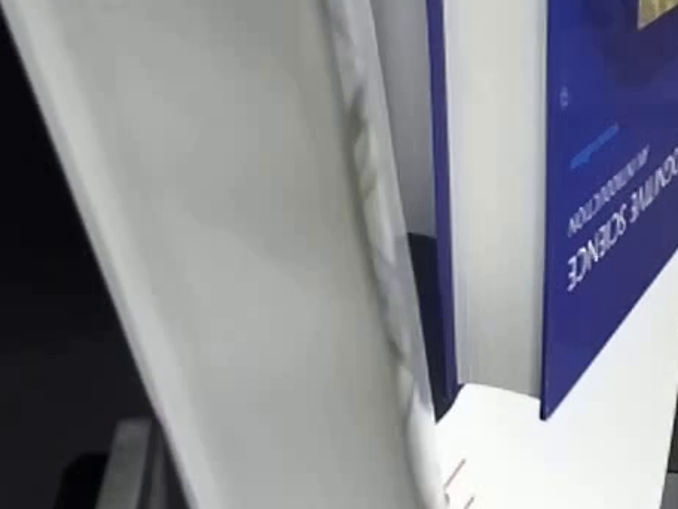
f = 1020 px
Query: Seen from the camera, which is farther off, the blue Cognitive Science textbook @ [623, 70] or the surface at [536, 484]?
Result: the surface at [536, 484]
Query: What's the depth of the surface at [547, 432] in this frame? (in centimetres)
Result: 62.9 centimetres
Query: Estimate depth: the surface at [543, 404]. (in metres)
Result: 0.318 metres
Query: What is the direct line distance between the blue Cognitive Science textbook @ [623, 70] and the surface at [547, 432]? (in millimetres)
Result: 339 millimetres
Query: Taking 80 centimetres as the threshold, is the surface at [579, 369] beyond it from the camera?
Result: no
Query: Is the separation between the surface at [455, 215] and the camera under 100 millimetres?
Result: no
